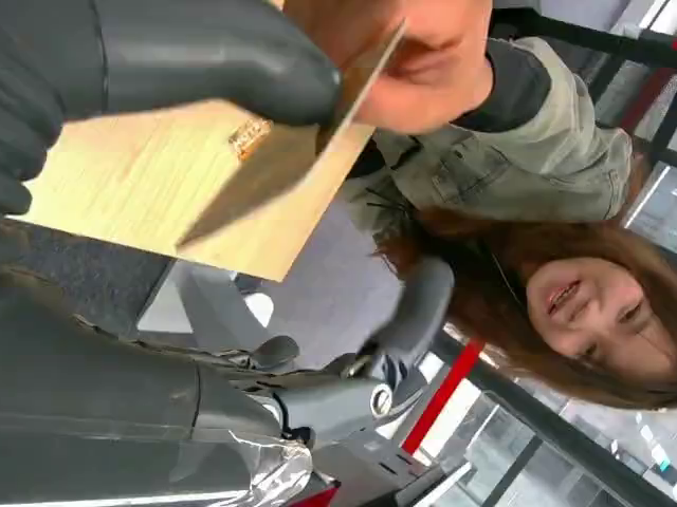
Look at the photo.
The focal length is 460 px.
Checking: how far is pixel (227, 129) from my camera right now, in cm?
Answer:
roughly 49.9 centimetres
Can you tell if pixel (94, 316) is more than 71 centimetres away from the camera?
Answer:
yes
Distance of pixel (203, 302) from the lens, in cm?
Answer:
roughly 151.2 centimetres
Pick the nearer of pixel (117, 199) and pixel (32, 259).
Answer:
pixel (117, 199)
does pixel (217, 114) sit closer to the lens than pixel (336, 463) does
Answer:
yes
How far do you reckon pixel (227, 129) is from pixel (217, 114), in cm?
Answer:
roughly 2.3 centimetres
